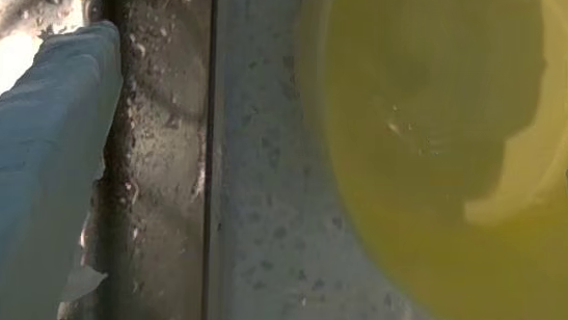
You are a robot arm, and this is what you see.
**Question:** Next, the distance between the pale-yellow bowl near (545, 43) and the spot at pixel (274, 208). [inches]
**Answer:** 3 inches

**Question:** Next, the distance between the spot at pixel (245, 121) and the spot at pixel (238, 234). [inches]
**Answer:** 1 inch

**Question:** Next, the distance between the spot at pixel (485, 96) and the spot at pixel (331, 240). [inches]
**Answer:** 2 inches

